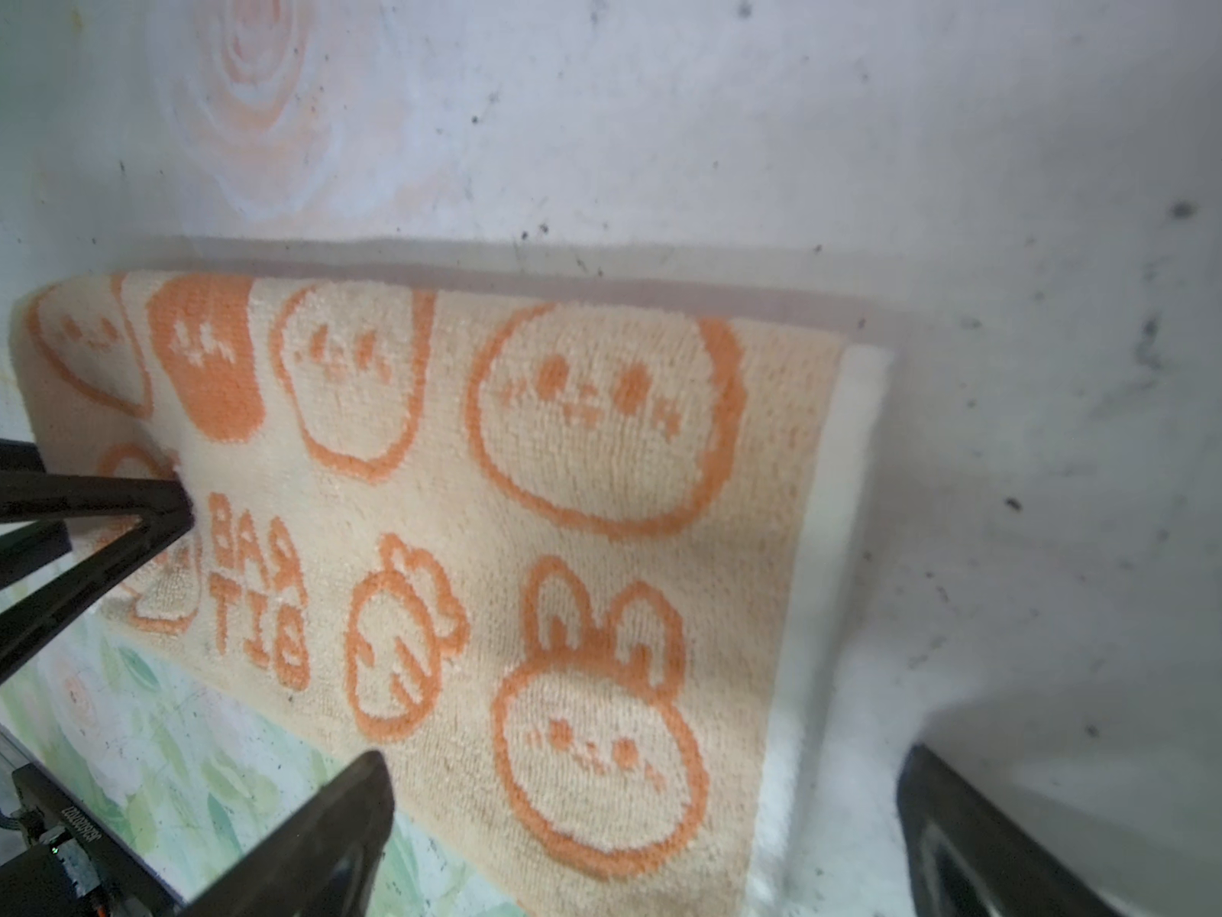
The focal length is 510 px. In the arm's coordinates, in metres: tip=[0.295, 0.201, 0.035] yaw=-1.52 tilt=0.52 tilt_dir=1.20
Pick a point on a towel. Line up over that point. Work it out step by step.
Towel: pixel (507, 568)
Where the gripper would land: (671, 724)
Gap right in the picture ≈ -0.039 m
Gap up in the picture ≈ 0.027 m
Picture right, in the arm's axes = (cos(yaw), sin(yaw)) = (cos(-1.52), sin(-1.52)) = (0.051, -0.999)
Picture up, in the arm's axes = (-sin(yaw), cos(yaw)) = (0.999, 0.051)
Move = gap right × picture right + gap up × picture up = -0.039 × (0.051, -0.999) + 0.027 × (0.999, 0.051) = (0.025, 0.040) m
Goal = tip + move = (0.295, 0.201) + (0.025, 0.040) = (0.320, 0.241) m
Distance to move = √(0.025² + 0.040²) = 0.047 m
Lined up to begin with (within 0.02 m)? 0.047 ≥ 0.02, so no
